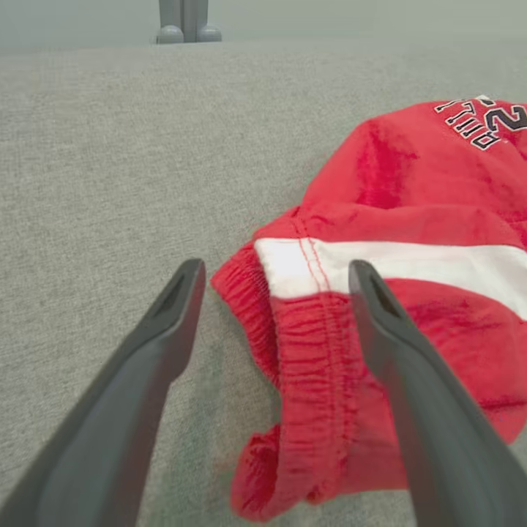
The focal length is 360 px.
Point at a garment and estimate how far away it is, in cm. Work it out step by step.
Location: (520, 284)
Edge pixels: (316, 177), (515, 435)
Size in the image = sqrt((515 - 316)^2 + (435 - 177)^2) = 326 px
Physical size: about 14.7 cm
Distance = focal length * physical size / size in the image = 360 * 14.7 / 326 = 16.2 cm
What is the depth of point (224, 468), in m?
0.14
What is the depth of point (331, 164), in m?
0.20
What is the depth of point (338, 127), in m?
0.26
